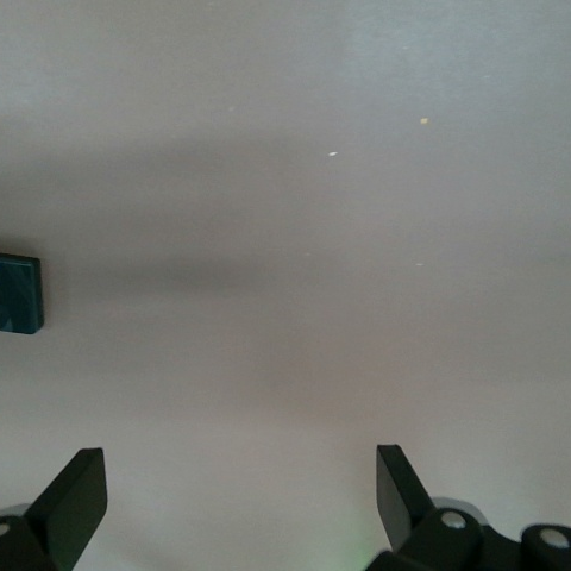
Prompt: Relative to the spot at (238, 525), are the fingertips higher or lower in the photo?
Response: The fingertips are higher in the photo.

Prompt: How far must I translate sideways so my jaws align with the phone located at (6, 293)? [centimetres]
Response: About 25.8 cm to the left, I think.

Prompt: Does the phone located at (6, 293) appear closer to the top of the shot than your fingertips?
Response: Yes.

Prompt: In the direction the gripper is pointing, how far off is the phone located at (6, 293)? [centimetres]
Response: It's 31.1 cm.

